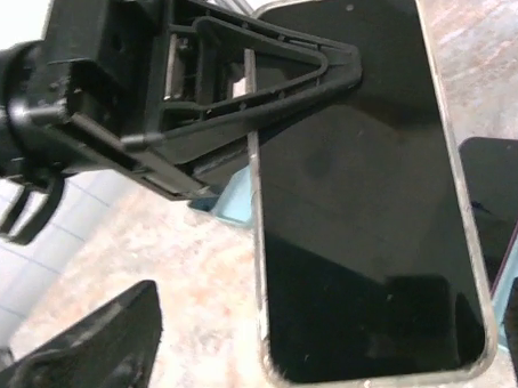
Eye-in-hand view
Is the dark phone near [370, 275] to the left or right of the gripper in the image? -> right
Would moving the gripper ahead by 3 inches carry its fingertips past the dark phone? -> yes
